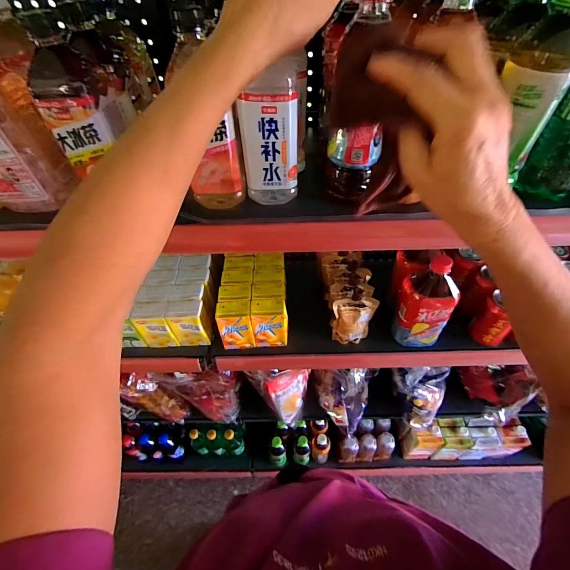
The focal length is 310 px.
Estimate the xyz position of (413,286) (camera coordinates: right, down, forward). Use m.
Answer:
(0.230, 0.002, 0.555)

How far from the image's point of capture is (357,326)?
2.032 feet

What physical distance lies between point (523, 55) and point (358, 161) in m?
0.182

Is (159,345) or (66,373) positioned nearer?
(66,373)

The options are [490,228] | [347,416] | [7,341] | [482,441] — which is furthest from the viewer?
[482,441]

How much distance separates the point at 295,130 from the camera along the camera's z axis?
34.7cm

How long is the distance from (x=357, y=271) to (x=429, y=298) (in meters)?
0.150

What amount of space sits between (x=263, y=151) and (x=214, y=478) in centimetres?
147.6

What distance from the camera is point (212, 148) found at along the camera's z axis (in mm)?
344

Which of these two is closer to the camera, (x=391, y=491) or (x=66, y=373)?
(x=66, y=373)

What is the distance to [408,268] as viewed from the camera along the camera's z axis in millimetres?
600

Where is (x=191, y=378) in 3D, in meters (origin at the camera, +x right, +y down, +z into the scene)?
(-0.237, 0.234, 0.802)

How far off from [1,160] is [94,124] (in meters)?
0.131

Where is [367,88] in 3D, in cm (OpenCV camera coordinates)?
(6.1, -14.5, 22.2)

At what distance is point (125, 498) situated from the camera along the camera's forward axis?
155.5 cm

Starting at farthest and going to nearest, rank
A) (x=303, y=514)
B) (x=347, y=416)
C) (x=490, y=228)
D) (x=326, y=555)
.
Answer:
(x=347, y=416) → (x=303, y=514) → (x=326, y=555) → (x=490, y=228)

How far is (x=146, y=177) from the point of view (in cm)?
20.9

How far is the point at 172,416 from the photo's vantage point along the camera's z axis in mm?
979

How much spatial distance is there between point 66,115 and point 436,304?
1.891 feet

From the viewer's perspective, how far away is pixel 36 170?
1.232ft

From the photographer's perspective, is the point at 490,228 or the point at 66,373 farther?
the point at 490,228

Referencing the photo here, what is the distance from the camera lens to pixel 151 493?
1.570 m

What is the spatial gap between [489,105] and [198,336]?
1.962 feet
